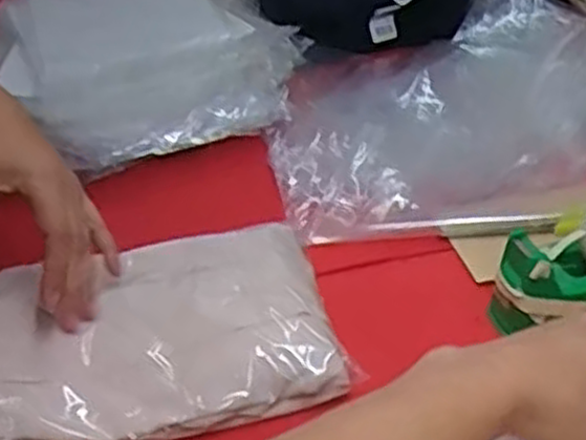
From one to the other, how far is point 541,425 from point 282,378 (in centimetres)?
21.2

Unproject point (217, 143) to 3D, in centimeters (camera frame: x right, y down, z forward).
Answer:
(-7.4, -7.5, 82.2)

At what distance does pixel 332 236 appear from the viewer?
0.726 metres

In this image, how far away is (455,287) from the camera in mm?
645

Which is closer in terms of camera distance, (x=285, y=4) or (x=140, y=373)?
(x=140, y=373)

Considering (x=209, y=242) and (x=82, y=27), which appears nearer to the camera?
(x=209, y=242)

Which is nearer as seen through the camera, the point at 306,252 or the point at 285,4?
the point at 306,252

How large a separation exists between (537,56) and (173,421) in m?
0.599

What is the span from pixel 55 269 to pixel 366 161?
0.336 m

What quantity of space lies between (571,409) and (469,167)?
422 millimetres

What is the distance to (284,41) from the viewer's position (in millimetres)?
936

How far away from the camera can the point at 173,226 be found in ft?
2.436

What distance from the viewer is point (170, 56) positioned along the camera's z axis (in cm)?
91.7

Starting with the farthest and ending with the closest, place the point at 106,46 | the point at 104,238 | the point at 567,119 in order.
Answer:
1. the point at 106,46
2. the point at 567,119
3. the point at 104,238

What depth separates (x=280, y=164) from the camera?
31.34 inches

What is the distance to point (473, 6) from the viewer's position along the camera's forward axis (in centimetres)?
99.9

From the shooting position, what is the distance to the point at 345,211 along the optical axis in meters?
0.752

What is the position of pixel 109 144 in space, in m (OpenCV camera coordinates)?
(-0.174, -0.071, 0.801)

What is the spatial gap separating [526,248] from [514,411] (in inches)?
8.79

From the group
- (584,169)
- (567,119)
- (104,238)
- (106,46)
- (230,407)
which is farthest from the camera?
(106,46)

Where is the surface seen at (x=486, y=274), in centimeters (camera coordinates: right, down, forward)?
(15.5, 4.3, 65.5)

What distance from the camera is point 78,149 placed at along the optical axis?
2.618 feet

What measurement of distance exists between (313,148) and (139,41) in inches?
11.30
